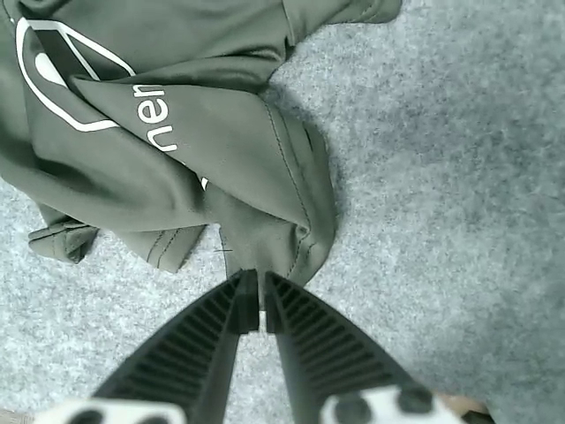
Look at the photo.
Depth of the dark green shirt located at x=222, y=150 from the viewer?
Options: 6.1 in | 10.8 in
6.1 in
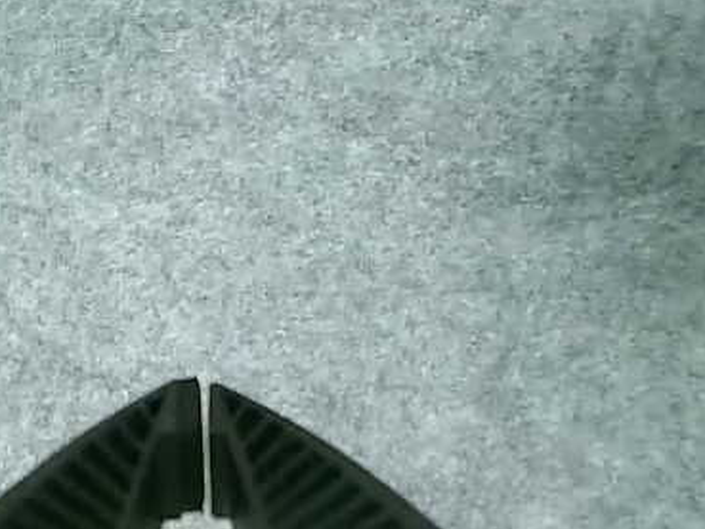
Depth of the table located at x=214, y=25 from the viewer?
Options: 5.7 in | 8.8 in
8.8 in
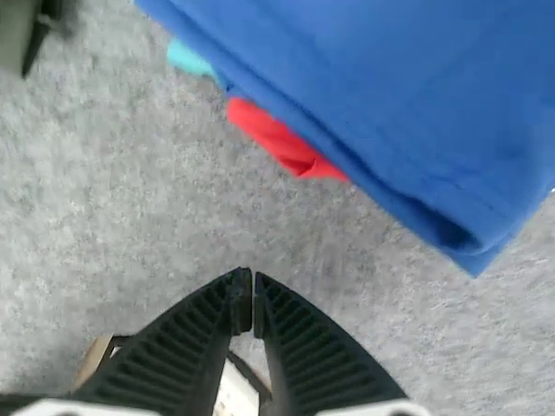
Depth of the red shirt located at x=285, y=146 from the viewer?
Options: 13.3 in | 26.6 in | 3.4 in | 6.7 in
6.7 in
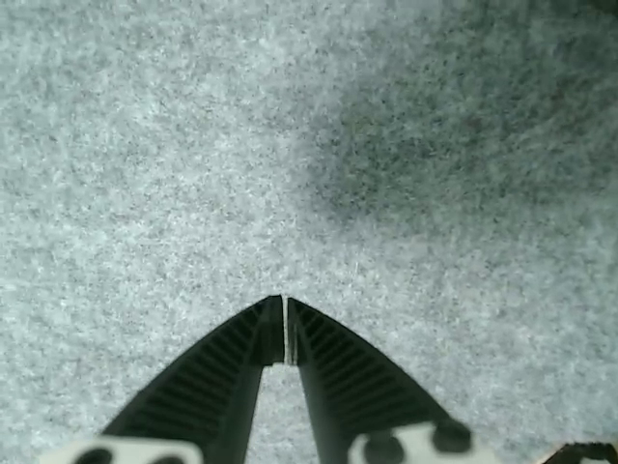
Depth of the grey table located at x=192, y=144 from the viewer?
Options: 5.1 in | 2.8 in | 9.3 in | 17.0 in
5.1 in
